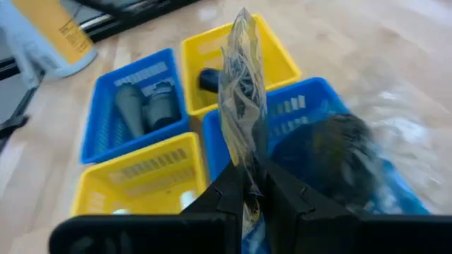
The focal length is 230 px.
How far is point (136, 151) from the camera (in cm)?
20.5
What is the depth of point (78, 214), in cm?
19.1
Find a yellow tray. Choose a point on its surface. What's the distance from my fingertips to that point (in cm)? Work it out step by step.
Where the fingertips would meet: pixel (249, 167), depth ≈ 10.9 cm
Yellow tray: pixel (138, 183), depth ≈ 22.6 cm
Ahead = object depth − fingertip depth = 22.6 − 10.9 = 11.7 cm
Right of the fingertips ≈ -9.8 cm
Down from the fingertips ≈ 3.5 cm
Straight-line distance = √(ahead² + right² + down²) = √(11.7² + (-9.8)² + 3.5²) = 15.7 cm
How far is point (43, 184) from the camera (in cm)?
29.4
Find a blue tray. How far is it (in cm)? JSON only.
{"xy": [109, 142], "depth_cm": 26.2}
